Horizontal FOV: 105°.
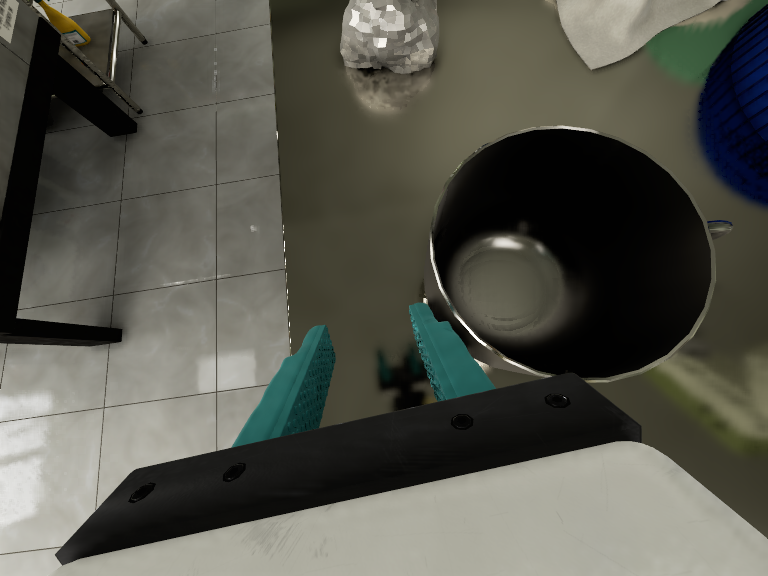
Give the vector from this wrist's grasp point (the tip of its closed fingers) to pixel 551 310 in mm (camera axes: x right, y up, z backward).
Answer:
(212, 0, -180)

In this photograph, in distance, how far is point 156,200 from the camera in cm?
150.5

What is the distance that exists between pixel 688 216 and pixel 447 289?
0.22m

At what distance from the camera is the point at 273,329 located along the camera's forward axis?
1311mm

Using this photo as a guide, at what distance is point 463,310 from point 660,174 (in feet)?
0.72

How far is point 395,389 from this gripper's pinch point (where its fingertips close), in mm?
205

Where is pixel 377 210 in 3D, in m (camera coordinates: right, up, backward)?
(-0.009, 0.110, -0.420)

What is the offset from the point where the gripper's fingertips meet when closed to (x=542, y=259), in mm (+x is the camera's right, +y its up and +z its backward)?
(209, 64, -194)

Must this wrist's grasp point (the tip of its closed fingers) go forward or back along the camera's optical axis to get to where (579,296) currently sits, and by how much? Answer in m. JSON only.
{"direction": "forward", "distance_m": 0.164}

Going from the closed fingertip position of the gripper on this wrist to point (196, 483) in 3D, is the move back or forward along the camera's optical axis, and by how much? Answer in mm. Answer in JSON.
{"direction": "back", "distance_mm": 120}

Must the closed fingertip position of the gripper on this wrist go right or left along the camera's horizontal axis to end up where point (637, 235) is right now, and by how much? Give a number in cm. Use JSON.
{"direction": "right", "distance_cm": 24.2}

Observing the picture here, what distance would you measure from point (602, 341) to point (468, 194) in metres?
0.19

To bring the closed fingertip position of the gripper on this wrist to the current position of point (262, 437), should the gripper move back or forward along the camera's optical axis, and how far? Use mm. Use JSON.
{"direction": "back", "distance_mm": 94}

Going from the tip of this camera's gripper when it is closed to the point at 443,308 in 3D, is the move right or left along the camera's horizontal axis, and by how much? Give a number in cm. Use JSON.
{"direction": "right", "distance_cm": 5.6}

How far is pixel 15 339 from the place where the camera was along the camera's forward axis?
1.02 metres

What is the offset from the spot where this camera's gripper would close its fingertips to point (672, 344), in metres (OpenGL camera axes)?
(0.206, -0.012, -0.021)

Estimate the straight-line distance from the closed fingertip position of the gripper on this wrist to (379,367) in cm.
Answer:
20.0

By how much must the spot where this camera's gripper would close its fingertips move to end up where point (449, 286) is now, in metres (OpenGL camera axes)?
(0.091, 0.029, -0.196)

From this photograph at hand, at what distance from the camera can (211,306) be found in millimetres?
1355

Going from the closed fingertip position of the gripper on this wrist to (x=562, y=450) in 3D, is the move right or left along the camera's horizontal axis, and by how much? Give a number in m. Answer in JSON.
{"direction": "right", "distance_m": 0.040}
